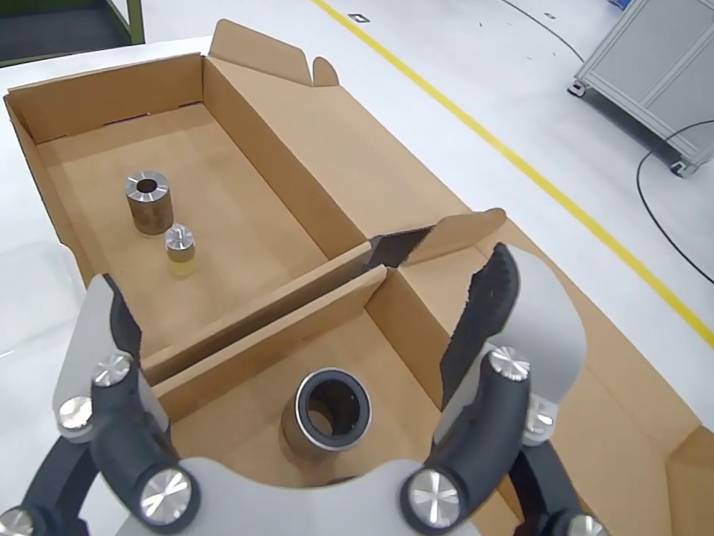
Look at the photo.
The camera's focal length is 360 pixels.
From where this photo was taken, how far away is the short silver metal cylinder at 147,188? Answer in inches.
=> About 13.2 in.
How much jaw opening does the short silver metal cylinder at 147,188 require? Answer in inches.
=> About 1.4 in.
What length does the short silver metal cylinder at 147,188 have? Answer in inches.
=> About 2.4 in.
